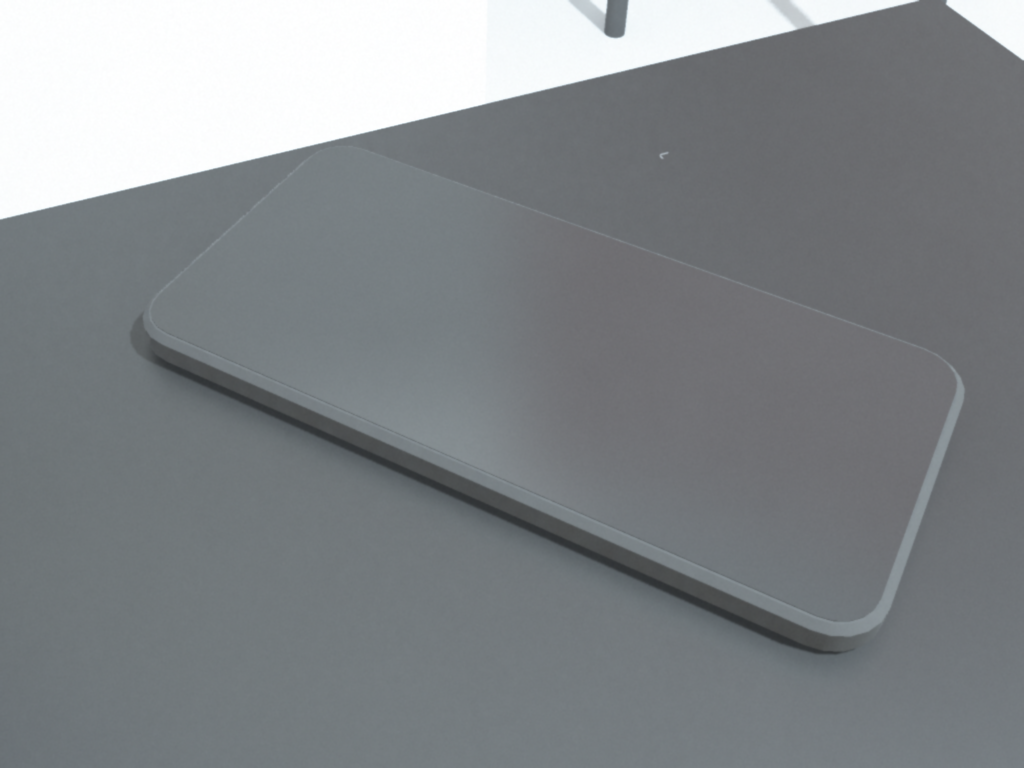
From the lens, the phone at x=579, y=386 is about 24 cm away.
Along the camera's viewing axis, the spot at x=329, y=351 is 24 cm out.
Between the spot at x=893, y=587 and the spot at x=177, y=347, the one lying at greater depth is the spot at x=177, y=347.
